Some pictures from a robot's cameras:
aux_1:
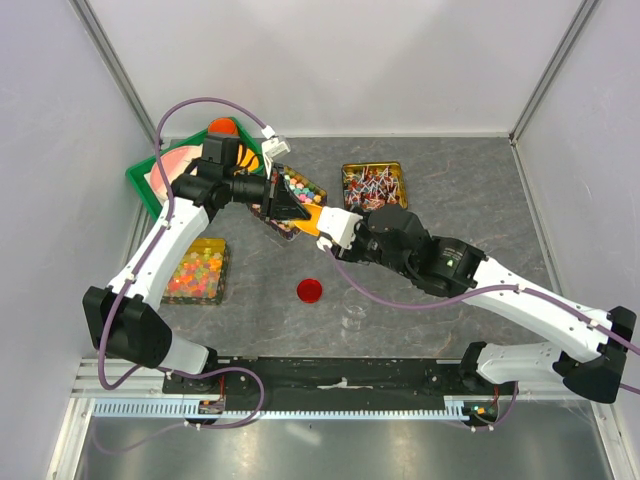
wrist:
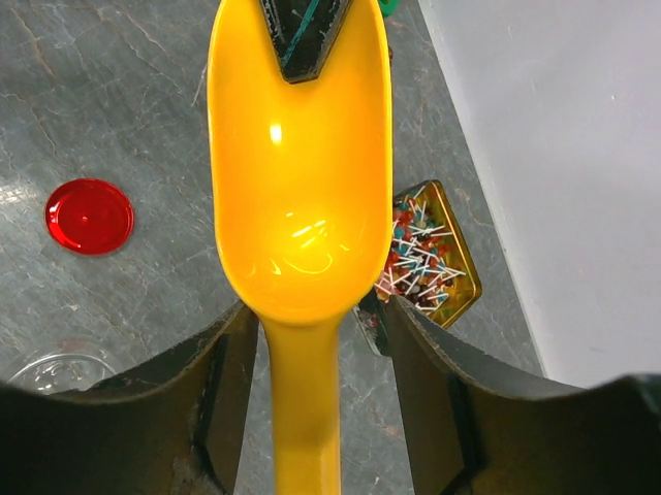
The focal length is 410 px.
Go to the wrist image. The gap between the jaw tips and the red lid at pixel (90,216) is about 28 centimeters.
